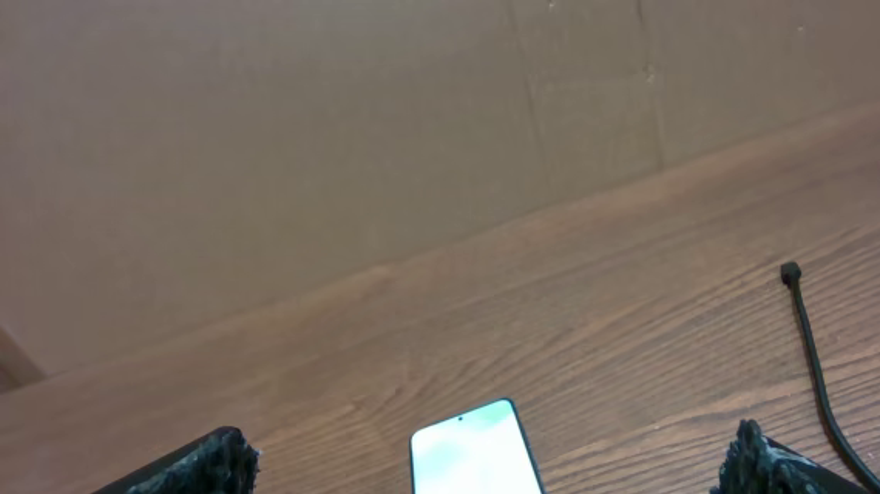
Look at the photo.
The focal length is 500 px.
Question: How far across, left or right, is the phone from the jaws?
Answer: 0.9 cm left

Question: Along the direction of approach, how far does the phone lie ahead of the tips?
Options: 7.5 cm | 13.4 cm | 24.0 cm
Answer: 13.4 cm

